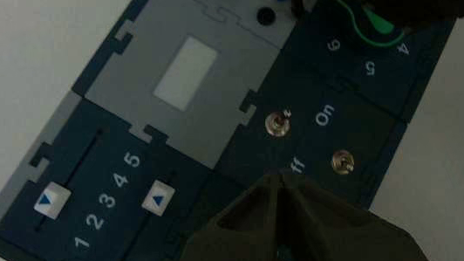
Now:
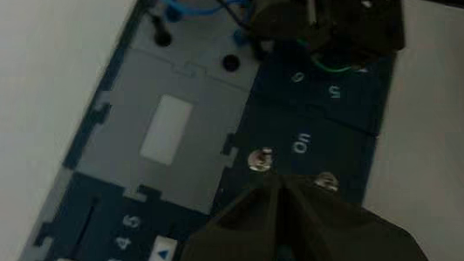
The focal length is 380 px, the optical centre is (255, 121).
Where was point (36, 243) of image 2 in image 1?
[31, 163]
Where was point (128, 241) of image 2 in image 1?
[125, 179]
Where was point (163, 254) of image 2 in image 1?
[158, 199]
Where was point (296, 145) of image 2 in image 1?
[318, 116]
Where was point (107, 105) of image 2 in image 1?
[129, 35]
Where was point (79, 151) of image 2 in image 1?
[92, 78]
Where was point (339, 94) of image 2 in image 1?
[375, 72]
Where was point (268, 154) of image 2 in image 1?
[286, 119]
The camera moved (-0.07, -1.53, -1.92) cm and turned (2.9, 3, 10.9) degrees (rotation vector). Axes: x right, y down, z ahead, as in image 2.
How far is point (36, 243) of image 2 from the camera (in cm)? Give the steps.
Match in image 1: (31, 163)
Lens distortion: small
Corrected for the turn = (31, 163) rotated by (-2.9, -3, -10.9) degrees = (16, 230)
Shift in x = 16 − 36 = -20 px
Pixels from centre = 16 − 255 = -239 px
Depth = (focal length × move right − pixels from centre × move ahead) / shift = (380 × (-0.07) − (-239) × (-1.92)) / (-20) = (-26.6 − 458.88) / (-20) = -485.48 / (-20) = 24.3 cm
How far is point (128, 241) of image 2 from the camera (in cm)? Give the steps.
Match in image 1: (125, 179)
Lens distortion: small
Corrected for the turn = (125, 179) rotated by (-2.9, -3, -10.9) degrees = (117, 226)
Shift in y = 226 − 241 = -15 px
Pixels from centre = 226 − 121 = 105 px
Depth = (focal length × move down − pixels from centre × move ahead) / shift = (380 × (-1.53) − 105 × (-1.92)) / (-15) = (-581.4 − (-201.6)) / (-15) = -379.8 / (-15) = 25.3 cm
